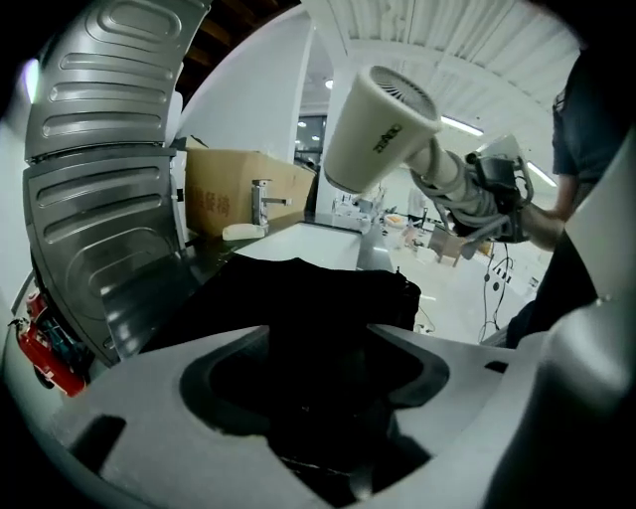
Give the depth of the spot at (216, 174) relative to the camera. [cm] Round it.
52 cm
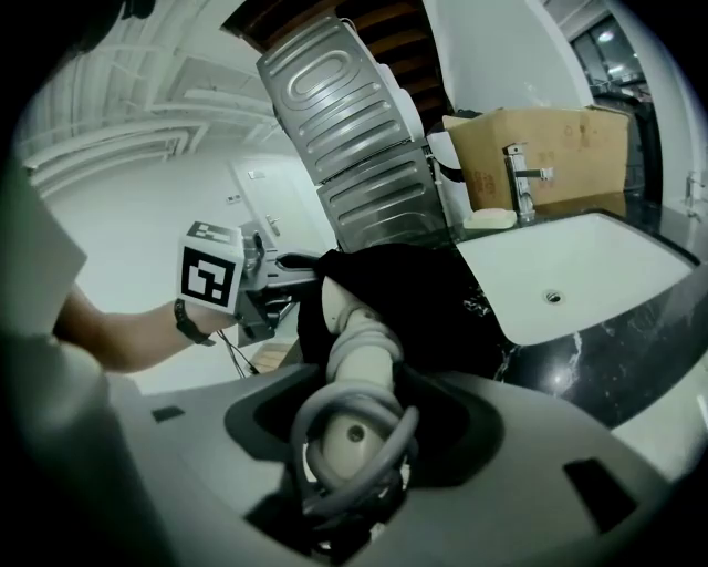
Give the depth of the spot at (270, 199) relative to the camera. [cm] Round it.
217 cm
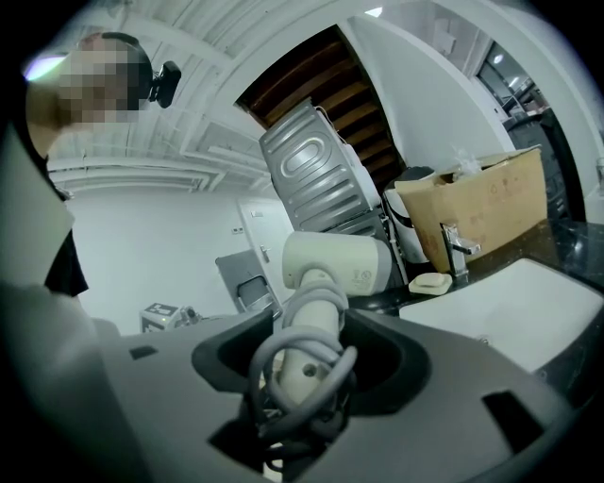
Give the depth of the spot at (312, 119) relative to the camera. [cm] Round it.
71 cm
